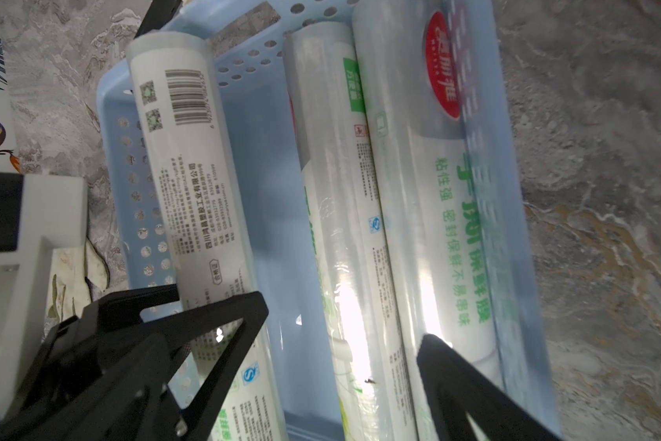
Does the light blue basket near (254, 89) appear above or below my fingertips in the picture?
Above.
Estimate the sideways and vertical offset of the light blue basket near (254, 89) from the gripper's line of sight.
41 millimeters to the left, 67 millimeters up.
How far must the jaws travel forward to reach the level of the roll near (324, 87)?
113 millimeters.
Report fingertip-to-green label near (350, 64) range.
148 millimeters.
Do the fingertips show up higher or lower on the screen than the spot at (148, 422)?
Higher.
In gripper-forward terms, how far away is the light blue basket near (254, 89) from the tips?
188 millimeters.
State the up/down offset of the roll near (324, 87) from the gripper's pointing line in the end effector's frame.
74 millimeters up.
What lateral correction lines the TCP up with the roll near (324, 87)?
15 millimeters to the right.
